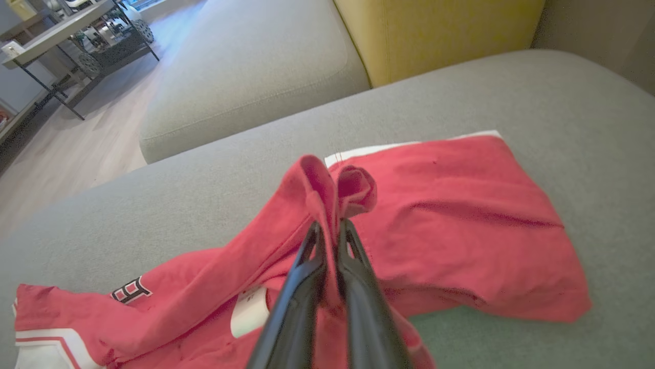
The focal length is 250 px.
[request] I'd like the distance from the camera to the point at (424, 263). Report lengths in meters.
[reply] 0.17m
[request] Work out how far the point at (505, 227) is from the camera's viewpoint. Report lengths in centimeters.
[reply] 17cm
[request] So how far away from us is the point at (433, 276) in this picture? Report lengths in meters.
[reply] 0.17m
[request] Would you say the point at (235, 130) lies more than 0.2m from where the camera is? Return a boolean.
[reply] true
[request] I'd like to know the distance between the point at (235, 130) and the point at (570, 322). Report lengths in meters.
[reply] 0.58m
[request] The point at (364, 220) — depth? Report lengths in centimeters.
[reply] 20cm
